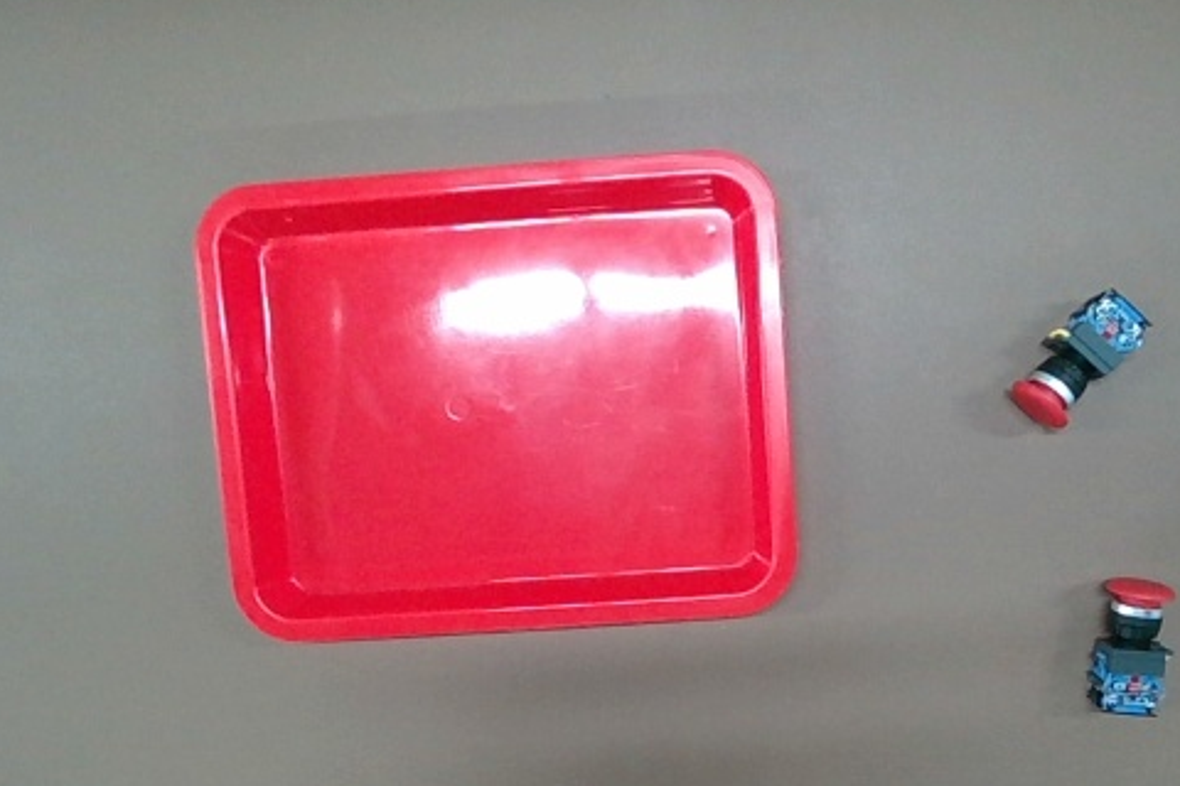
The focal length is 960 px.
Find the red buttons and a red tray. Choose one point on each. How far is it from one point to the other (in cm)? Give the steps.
Red buttons: at (1077, 354), depth ≈ 53.8 cm
Red tray: at (490, 389), depth ≈ 56.9 cm
Gap in the image plane ≈ 34.0 cm
Depth gap = 56.9 - 53.8 = 3.1 cm
Straight-line distance = √(gap in the image plane² + depth gap²) = √(34.0² + 3.1²) = 34.1 cm
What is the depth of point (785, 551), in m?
0.55
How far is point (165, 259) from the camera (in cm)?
56.6
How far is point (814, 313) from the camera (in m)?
0.56
